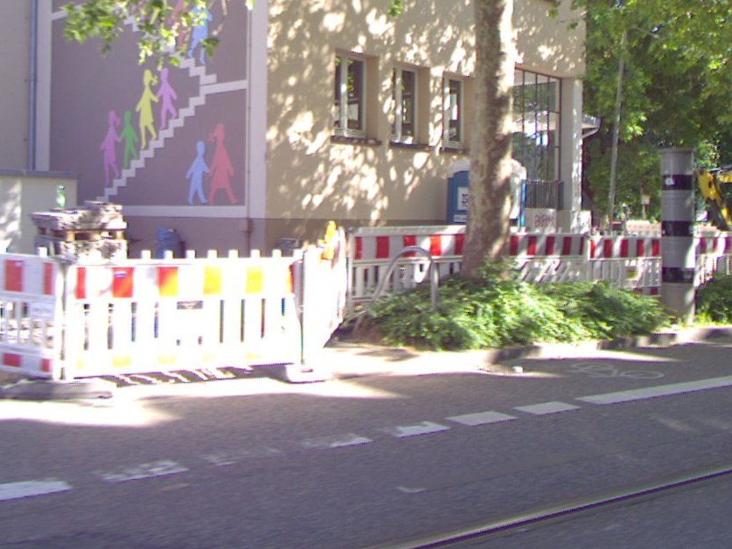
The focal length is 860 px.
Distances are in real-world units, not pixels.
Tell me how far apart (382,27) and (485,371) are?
9837mm

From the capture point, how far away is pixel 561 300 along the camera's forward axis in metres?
10.7

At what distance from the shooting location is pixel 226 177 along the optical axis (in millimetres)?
14767

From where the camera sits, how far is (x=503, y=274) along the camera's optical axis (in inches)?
404

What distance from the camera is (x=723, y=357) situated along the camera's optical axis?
971cm

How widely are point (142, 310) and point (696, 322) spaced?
7.03 metres

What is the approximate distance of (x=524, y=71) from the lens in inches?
922

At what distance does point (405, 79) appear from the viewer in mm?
18115

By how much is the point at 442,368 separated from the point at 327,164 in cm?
768

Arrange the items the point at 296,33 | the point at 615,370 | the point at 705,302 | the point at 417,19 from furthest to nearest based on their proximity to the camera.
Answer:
the point at 417,19
the point at 296,33
the point at 705,302
the point at 615,370

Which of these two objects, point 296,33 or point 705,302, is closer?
point 705,302

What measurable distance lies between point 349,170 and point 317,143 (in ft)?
3.18

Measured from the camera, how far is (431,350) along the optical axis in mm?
8856

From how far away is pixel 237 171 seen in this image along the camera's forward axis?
14.6 metres

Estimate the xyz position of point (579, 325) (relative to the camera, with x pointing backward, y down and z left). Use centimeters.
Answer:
(-1027, 53, -234)

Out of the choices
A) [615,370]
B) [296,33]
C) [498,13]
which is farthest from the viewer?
[296,33]

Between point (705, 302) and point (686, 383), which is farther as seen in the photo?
point (705, 302)

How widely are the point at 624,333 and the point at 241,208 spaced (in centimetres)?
654

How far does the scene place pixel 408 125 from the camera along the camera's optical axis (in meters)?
18.0

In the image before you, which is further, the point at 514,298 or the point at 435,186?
the point at 435,186

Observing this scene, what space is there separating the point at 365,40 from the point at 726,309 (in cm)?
748

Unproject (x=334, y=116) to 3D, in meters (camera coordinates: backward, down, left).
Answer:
(-16.02, -2.83, 0.61)

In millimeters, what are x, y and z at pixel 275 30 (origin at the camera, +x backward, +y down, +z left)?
(-14274, -3974, 1537)
